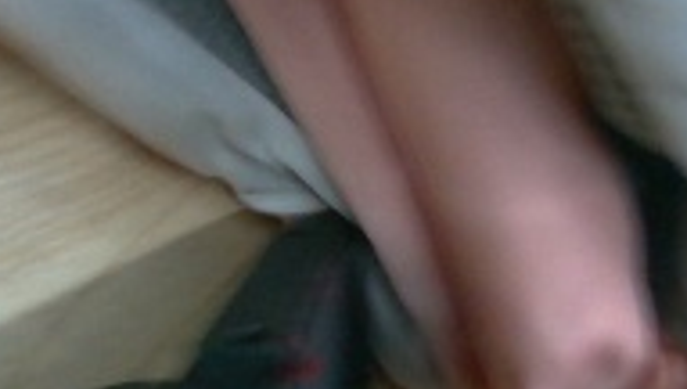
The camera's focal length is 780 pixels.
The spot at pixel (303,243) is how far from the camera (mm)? approximately 88 millimetres
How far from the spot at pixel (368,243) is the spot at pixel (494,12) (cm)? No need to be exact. approximately 3 centimetres
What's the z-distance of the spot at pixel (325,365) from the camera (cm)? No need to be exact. approximately 8 centimetres
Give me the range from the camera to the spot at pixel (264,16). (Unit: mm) approximately 83 millimetres
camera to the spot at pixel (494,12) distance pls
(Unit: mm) approximately 68 millimetres
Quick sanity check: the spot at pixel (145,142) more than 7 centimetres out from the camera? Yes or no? yes
